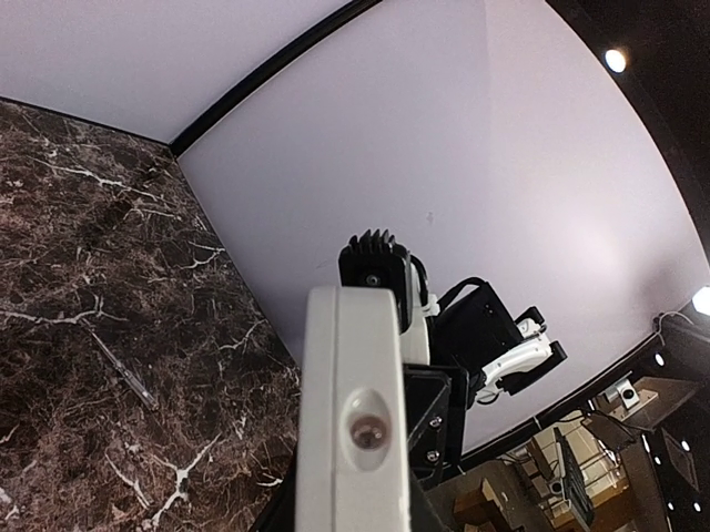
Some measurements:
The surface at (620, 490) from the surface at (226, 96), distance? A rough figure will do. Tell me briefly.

Measured point to point, the surface at (620, 490) and the surface at (226, 96) are 667 centimeters apart.

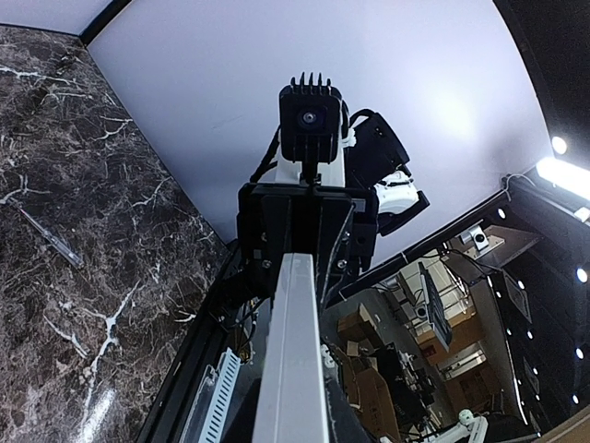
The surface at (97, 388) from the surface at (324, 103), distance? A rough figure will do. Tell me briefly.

Measured point to point, the surface at (97, 388) and the surface at (324, 103) are 38 centimeters apart.

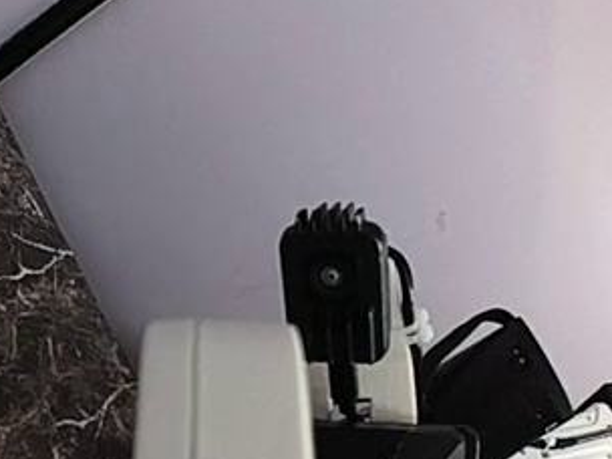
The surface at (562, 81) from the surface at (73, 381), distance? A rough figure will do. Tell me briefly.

Measured point to point, the surface at (562, 81) and the surface at (73, 381) are 64 centimeters apart.

